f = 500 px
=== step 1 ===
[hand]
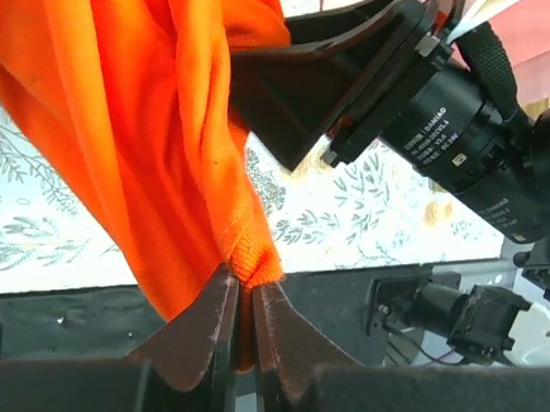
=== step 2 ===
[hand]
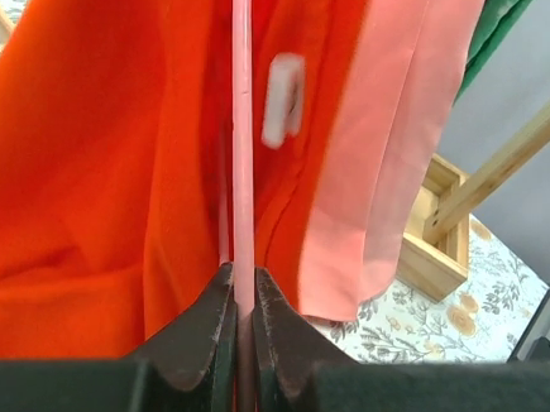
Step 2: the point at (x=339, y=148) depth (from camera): 44 cm.
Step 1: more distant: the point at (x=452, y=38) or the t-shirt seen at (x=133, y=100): The point at (x=452, y=38).
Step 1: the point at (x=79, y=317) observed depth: 36 cm.
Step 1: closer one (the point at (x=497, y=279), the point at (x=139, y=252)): The point at (x=139, y=252).
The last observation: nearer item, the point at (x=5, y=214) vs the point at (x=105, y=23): The point at (x=105, y=23).
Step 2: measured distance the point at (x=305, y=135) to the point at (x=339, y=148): 29 cm.
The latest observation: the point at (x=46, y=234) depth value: 19 cm.
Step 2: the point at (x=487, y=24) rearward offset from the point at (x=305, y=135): 24 cm.
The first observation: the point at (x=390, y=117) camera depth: 24 cm.
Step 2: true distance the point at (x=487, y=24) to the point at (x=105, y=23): 34 cm.
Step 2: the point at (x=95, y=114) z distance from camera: 17 cm.
